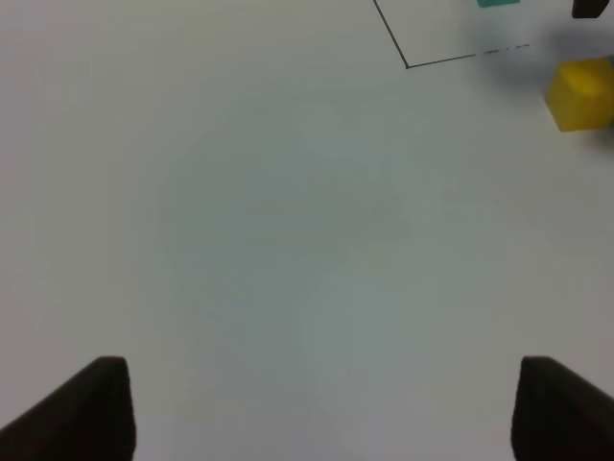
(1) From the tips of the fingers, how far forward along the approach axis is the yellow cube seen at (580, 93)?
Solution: I'd say 37.0 cm.
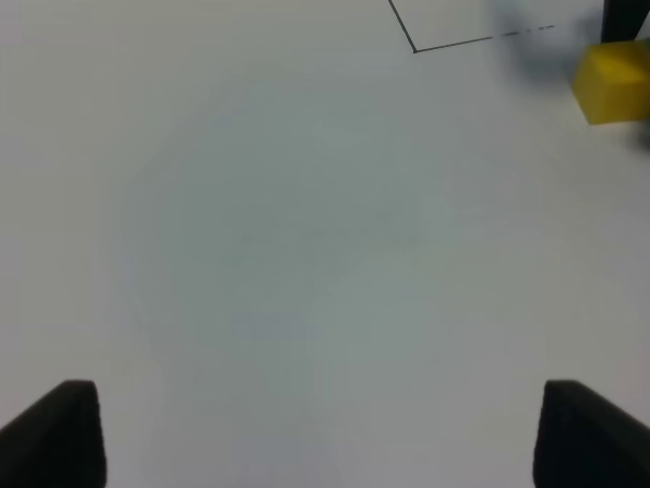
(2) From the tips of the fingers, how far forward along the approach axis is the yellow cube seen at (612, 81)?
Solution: I'd say 37.0 cm.
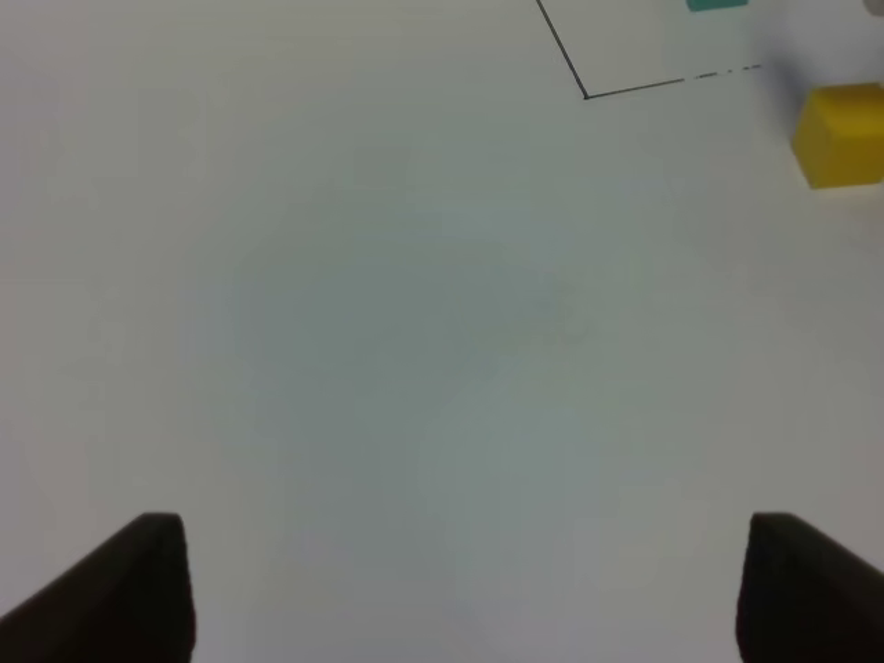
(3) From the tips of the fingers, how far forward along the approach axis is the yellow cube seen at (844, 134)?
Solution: I'd say 36.8 cm.
